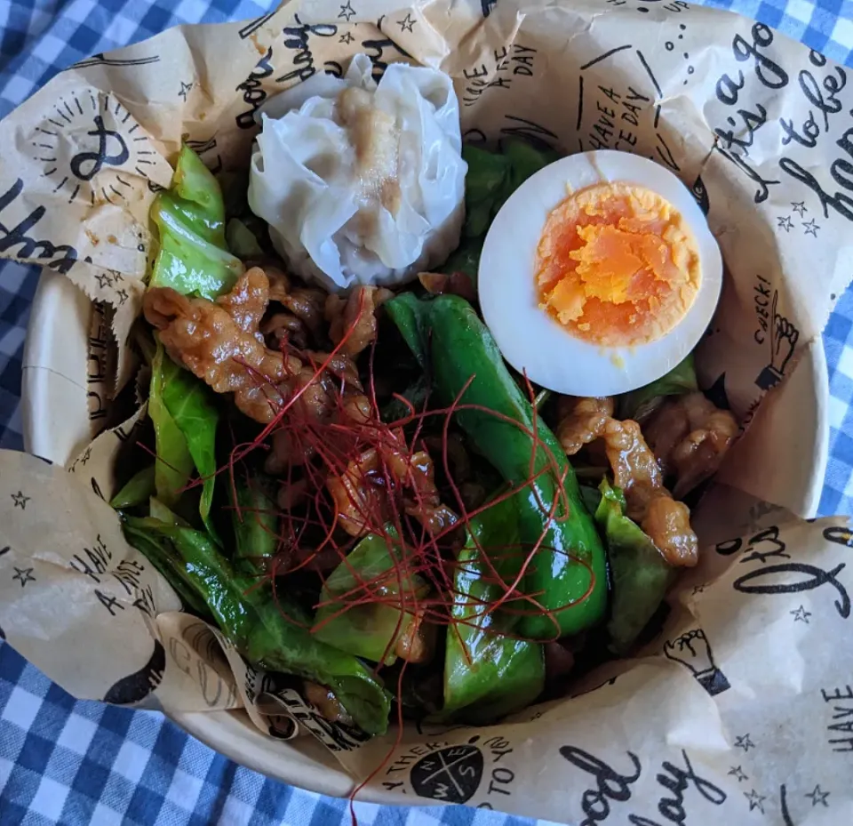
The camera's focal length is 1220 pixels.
What does the white egg white @ (546, 332) measure across?
Approximately 0.044 m.
Give your best guess for how wide the white dumpling dough @ (361, 175) is.
Approximately 0.042 m.
Looking at the halved boiled egg @ (599, 275), how wide is it?
Approximately 0.043 m.
What depth would a depth sensor at the camera report for the white dumpling dough @ (361, 175)?
Approximately 0.229 m.
